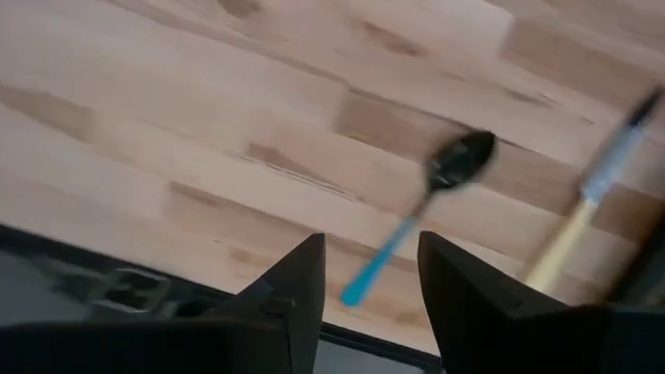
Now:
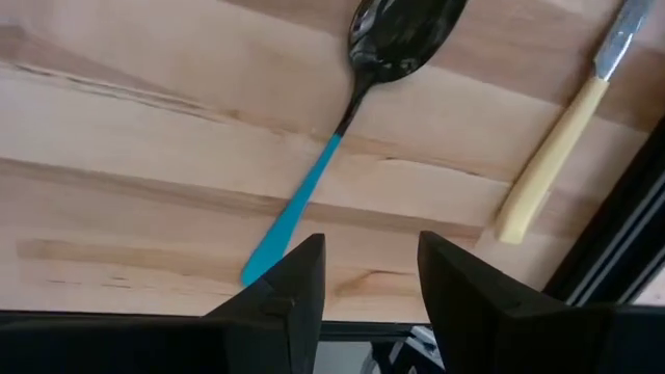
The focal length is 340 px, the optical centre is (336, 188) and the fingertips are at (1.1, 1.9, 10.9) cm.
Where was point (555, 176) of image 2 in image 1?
[561, 262]
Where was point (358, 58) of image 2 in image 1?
[432, 176]
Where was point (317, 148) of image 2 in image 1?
[401, 222]
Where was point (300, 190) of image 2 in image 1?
[387, 246]
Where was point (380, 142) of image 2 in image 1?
[440, 224]
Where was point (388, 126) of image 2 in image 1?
[445, 215]
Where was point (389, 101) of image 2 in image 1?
[448, 201]
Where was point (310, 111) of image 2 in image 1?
[401, 201]
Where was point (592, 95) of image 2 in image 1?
[582, 211]
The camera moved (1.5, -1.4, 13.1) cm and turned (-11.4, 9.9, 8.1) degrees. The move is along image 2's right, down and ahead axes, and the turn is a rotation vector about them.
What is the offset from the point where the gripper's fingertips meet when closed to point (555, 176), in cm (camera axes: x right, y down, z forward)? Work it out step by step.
In image 1: (561, 262)
Lens distortion: small
Corrected for the turn = (561, 262) rotated by (11.4, -9.9, -8.1) degrees = (485, 165)
Parallax in x = 485 − 555 = -70 px
Pixels from centre = 485 − 336 = 149 px
Depth = (focal length × move right − pixels from centre × move ahead) / parallax = (340 × 1.5 − 149 × 13.1) / (-70) = (510 − 1951.9) / (-70) = -1441.9 / (-70) = 20.6 cm
Right of the camera ≈ 13.4 cm
Down from the camera ≈ -0.8 cm
Offset = (right, down, depth) − fingertips = (13.4, -0.8, 20.6) − (1.1, 1.9, 10.9) = (12.3, -2.7, 9.7) cm
Between the fingers? no
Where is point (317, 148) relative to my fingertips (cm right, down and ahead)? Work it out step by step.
In image 1: (401, 222)
Lens distortion: small
Corrected for the turn = (401, 222) rotated by (11.4, -9.9, -8.1) degrees = (341, 149)
Parallax in x = 341 − 317 = 24 px
Pixels from centre = 341 − 336 = 5 px
Depth = (focal length × move right − pixels from centre × move ahead) / parallax = (340 × 1.5 − 5 × 13.1) / 24 = (510 − 65.5) / 24 = 444.5 / 24 = 18.5 cm
Right of the camera = (x − centre x) × depth / focal length = (317 − 336) × 18.5 / 340 = -1.0 cm
Down from the camera = (y − centre y) × depth / focal length = (148 − 188) × 18.5 / 340 = -2.2 cm
Offset = (right, down, depth) − fingertips = (-1.0, -2.2, 18.5) − (1.1, 1.9, 10.9) = (-2.1, -4.1, 7.6) cm
Between the fingers? no
